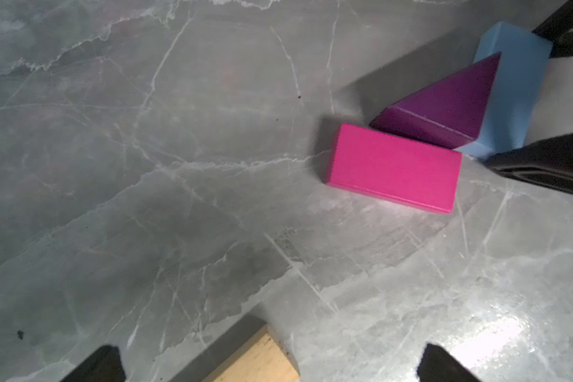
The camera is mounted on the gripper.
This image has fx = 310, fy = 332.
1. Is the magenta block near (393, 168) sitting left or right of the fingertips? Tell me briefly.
Right, judging by the image.
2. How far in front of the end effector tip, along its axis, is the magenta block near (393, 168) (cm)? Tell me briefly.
The magenta block near (393, 168) is 7.6cm ahead.
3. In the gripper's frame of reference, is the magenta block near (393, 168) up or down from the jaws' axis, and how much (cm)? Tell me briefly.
I'd say 2.6cm up.
